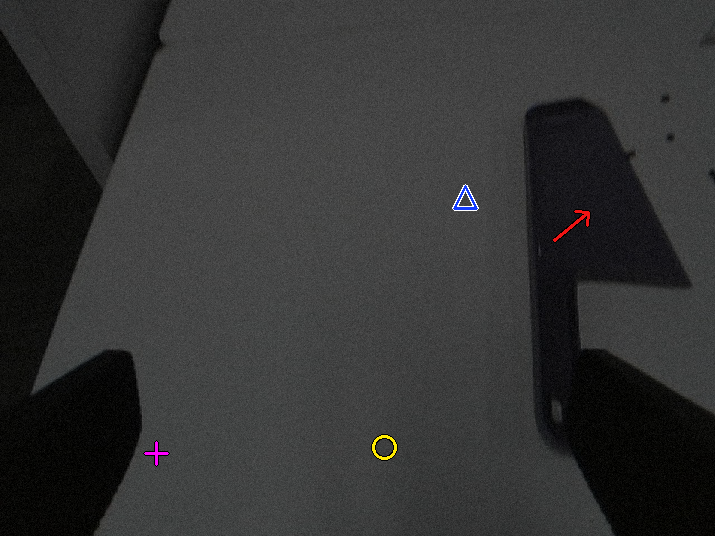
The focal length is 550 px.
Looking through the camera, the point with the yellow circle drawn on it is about 14 inches away.
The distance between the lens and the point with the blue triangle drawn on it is 19 inches.
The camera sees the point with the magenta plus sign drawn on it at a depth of 15 inches.
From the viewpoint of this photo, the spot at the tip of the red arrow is 18 inches away.
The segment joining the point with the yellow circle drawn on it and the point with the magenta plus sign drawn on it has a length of 6 inches.
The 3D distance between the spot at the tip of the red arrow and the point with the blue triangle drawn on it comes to 4 inches.
